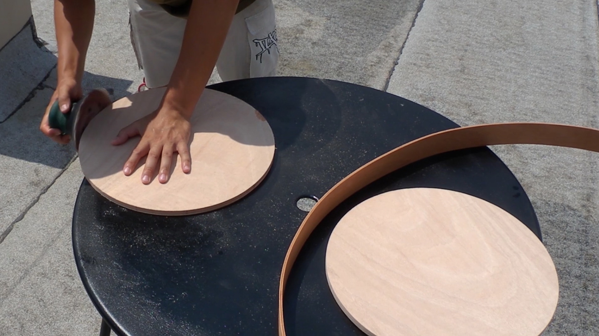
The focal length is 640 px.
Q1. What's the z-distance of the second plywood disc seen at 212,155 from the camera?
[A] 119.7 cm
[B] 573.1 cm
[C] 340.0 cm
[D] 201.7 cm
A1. [A] 119.7 cm

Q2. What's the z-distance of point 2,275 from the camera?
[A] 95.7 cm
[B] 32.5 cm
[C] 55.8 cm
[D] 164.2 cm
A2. [D] 164.2 cm

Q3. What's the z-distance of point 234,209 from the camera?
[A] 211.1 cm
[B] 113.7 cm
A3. [B] 113.7 cm

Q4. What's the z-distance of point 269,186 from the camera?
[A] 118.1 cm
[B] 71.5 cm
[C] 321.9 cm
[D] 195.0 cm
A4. [A] 118.1 cm

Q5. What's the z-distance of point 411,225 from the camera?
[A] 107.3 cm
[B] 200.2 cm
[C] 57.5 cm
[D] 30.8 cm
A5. [A] 107.3 cm

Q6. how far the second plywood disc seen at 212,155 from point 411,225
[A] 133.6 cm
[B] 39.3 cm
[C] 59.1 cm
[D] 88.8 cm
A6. [B] 39.3 cm

